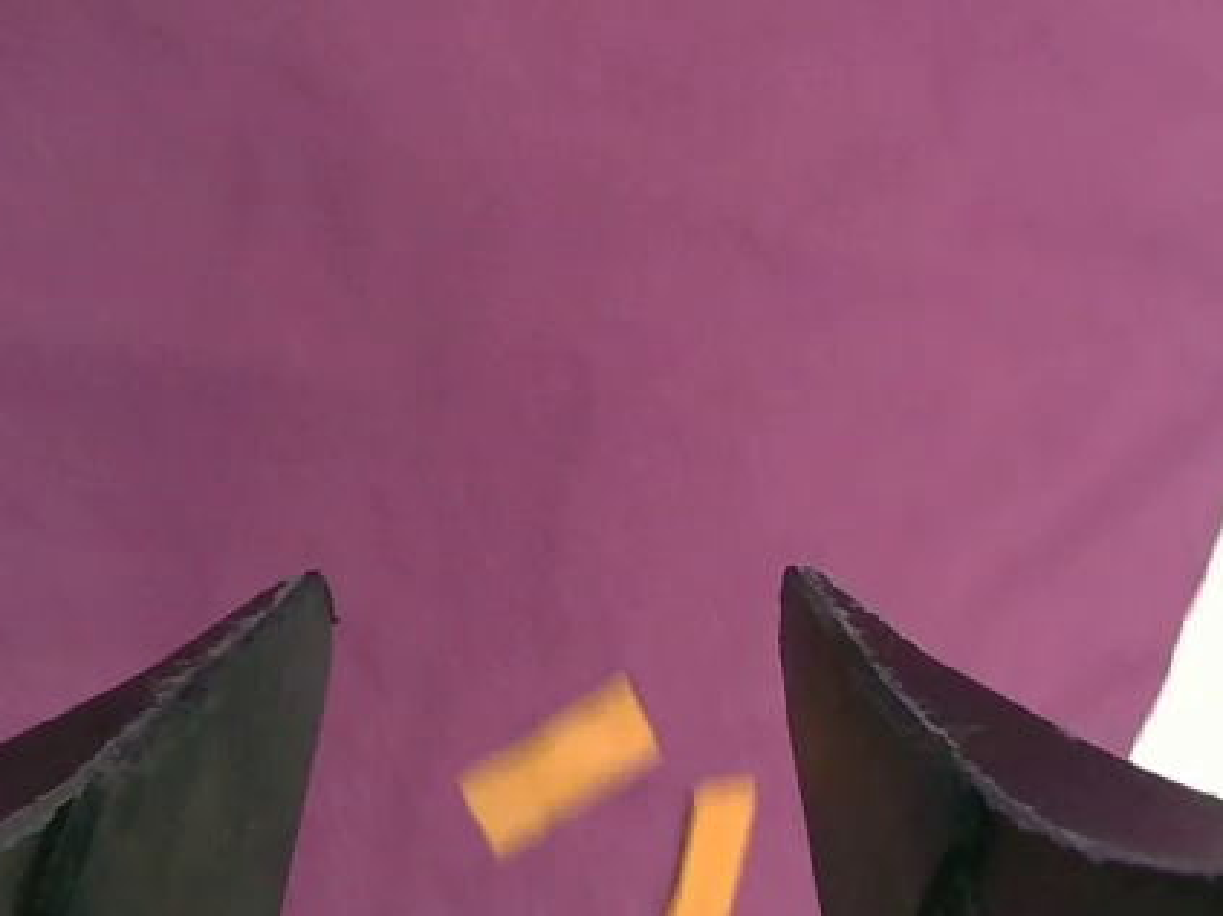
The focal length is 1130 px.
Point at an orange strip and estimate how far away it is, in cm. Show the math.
Location: (597, 744)
Edges: (478, 820), (645, 716)
Size in the image = sqrt((645 - 478)**2 + (820 - 716)**2) = 197 px
True size ~ 5.6 cm
Depth = focal length * true size / size in the image = 1130 * 5.6 / 197 = 32.1 cm
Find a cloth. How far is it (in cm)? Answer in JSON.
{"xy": [649, 171], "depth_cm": 29.2}
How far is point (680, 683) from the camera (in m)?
0.339
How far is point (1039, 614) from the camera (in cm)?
40.4
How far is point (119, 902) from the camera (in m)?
0.082
